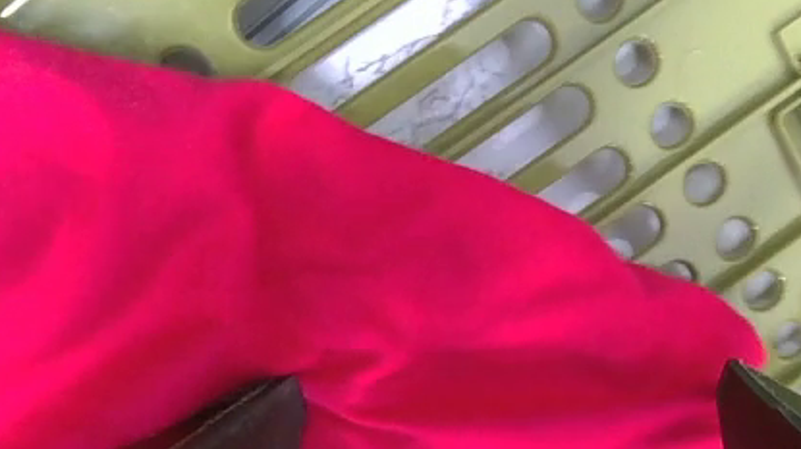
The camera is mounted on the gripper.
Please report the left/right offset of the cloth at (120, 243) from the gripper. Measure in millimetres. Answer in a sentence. The off-center distance of the cloth at (120, 243) from the gripper centerline is 58 millimetres left.
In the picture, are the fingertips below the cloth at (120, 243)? Yes.
